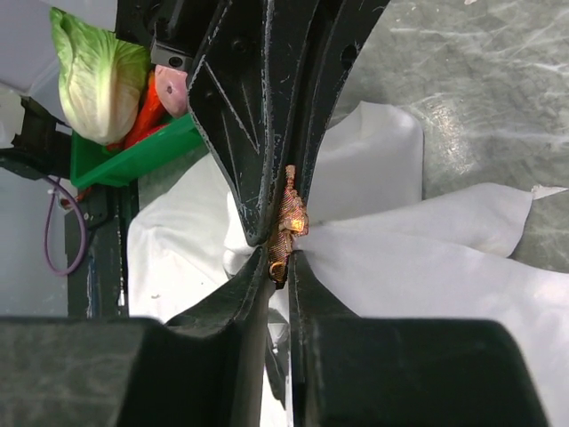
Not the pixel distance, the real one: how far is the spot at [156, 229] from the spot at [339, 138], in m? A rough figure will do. They're about 0.25 meters apart.
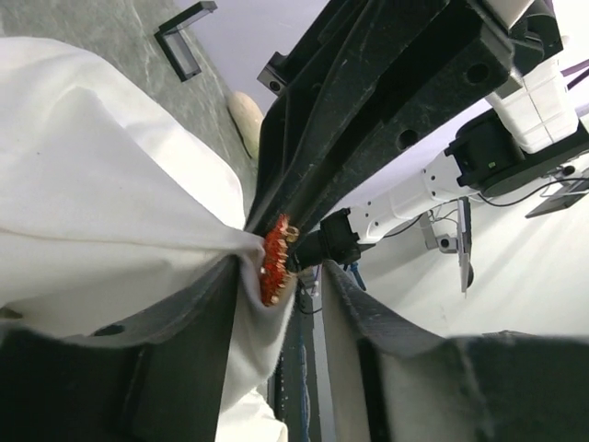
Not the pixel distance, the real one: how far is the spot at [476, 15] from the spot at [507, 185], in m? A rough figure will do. They're about 0.38 meters apart.
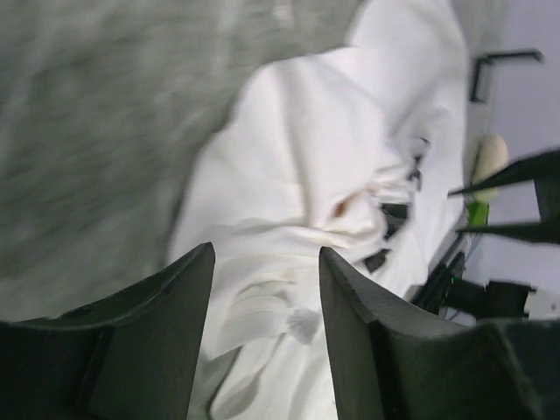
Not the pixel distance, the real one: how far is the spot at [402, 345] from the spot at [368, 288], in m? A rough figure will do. They're about 0.05 meters apart.
